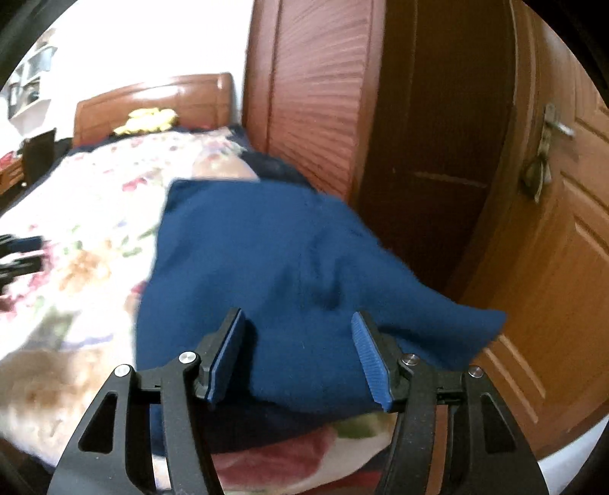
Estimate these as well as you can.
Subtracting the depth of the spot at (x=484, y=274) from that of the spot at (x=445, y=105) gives -0.289 m.
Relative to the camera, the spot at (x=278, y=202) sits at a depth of 0.239 m.
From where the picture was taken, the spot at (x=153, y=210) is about 0.439 m away.
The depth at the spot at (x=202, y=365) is 0.069 m.
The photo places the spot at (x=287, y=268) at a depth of 0.159 m.
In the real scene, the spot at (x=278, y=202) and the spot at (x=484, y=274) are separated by 0.770 m, point to point.
